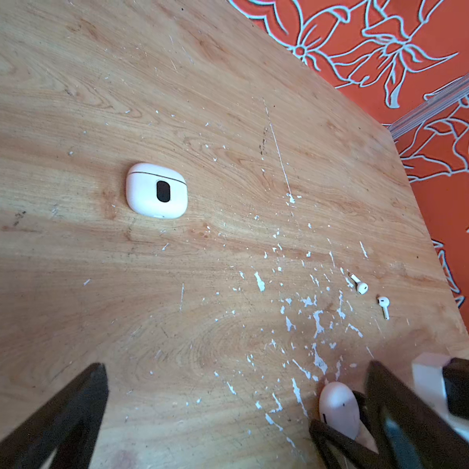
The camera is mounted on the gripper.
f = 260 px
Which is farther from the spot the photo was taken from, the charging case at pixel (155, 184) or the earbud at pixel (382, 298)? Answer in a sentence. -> In this photo, of the charging case at pixel (155, 184) and the earbud at pixel (382, 298), the more distant one is the earbud.
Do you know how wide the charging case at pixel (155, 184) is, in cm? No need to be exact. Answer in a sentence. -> The charging case at pixel (155, 184) is approximately 5 cm in width.
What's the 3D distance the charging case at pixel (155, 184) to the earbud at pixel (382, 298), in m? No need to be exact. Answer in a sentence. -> In the real scene, the charging case at pixel (155, 184) and the earbud at pixel (382, 298) are separated by 0.38 m, point to point.
